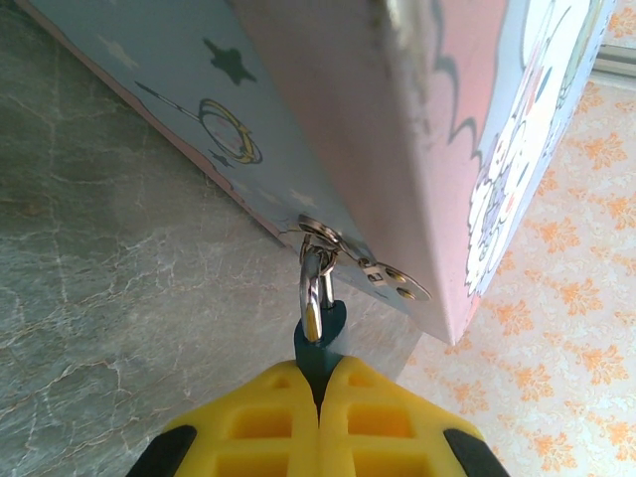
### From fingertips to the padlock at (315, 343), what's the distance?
Roughly 1.7 cm.

